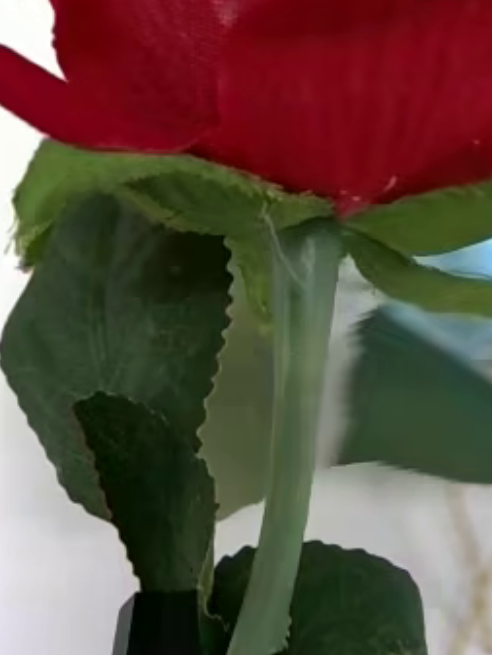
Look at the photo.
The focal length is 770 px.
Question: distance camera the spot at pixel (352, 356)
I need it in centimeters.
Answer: I'd estimate 32.3 centimeters.

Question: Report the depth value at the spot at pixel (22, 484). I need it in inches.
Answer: Estimated at 11.6 inches.

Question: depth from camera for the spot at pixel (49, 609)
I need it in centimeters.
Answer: It's 30.6 centimeters away.

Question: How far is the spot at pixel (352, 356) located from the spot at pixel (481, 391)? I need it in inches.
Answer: Best guess: 2.4 inches.

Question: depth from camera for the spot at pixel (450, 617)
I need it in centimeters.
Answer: Around 36.2 centimeters.

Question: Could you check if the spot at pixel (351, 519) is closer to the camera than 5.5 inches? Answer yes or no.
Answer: No.

